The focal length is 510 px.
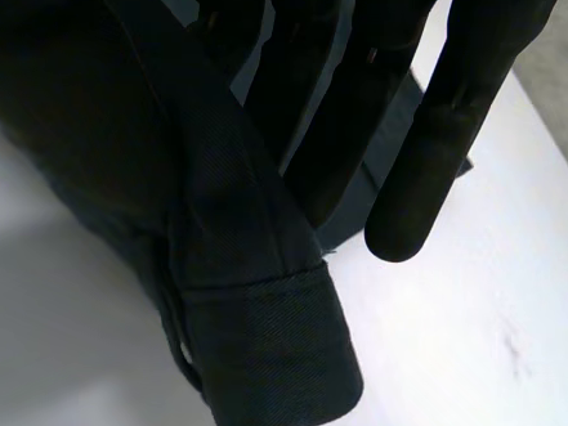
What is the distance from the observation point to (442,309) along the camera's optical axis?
13.57 inches

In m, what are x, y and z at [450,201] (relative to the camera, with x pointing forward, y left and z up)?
(0.417, -0.131, 0.009)

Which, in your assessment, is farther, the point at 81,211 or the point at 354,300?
the point at 354,300

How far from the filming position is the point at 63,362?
0.567ft

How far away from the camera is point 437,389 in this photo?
30.5 centimetres

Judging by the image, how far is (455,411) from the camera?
308mm

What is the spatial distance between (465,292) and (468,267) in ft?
0.085

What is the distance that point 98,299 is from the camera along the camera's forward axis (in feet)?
0.626

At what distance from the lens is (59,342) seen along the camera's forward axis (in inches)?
6.87

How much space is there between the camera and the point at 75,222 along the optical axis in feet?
0.646

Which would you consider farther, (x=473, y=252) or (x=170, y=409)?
(x=473, y=252)

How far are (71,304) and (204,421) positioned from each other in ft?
0.233

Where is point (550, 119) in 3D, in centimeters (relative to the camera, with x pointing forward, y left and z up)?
(68.9, -34.1, 12.0)

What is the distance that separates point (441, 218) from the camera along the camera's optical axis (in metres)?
0.395

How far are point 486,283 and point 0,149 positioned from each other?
346mm

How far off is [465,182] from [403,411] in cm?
23.5

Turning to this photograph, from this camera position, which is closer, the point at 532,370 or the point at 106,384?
the point at 106,384
